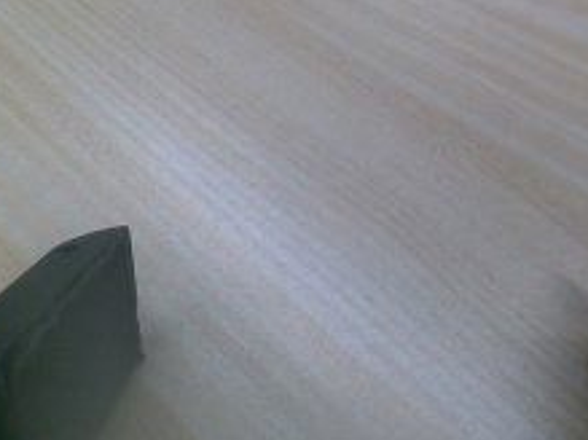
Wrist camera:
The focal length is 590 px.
The distance between the lens and the point at (x=149, y=97) is 13.3 cm.
Measured from the camera, the point at (x=208, y=12) is 14.5 cm away.
The camera is separated from the point at (x=541, y=371) by 10.0 cm.
Taking depth into account, the point at (x=149, y=97) and the point at (x=183, y=44) are 1.7 cm apart.
The distance of the point at (x=208, y=12) from the point at (x=541, y=371) is about 11.1 cm.
